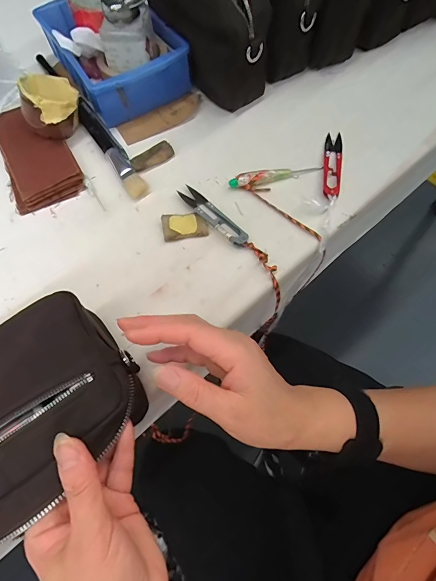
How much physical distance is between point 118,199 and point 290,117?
23.1 cm

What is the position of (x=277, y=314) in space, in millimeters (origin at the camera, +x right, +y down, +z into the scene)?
(73, 29, 449)

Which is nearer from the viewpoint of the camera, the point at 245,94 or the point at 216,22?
the point at 216,22

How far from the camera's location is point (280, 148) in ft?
1.448

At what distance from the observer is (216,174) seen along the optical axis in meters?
0.424

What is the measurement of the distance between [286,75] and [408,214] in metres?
1.001

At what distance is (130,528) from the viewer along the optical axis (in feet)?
0.814

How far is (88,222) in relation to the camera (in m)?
0.403

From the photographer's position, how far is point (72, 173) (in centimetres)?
41.1

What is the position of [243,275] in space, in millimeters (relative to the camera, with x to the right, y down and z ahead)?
(26, -15, 367)

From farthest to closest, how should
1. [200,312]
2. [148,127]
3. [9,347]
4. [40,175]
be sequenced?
[148,127], [40,175], [200,312], [9,347]

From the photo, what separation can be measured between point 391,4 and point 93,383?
53.6 cm

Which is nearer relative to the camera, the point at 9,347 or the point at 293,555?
the point at 9,347

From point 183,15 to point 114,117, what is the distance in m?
0.136

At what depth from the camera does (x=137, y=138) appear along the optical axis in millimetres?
455

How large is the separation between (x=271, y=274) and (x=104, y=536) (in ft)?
0.815

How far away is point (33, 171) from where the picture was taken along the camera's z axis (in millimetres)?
419

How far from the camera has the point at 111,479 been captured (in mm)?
260

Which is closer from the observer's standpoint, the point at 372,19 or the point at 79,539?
the point at 79,539

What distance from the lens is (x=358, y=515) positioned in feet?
1.332

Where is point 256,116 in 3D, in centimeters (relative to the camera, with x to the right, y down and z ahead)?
(4.7, -21.4, 44.8)

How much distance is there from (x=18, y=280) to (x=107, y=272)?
0.302 feet

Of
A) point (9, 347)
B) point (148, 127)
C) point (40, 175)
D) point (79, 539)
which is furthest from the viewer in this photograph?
point (148, 127)
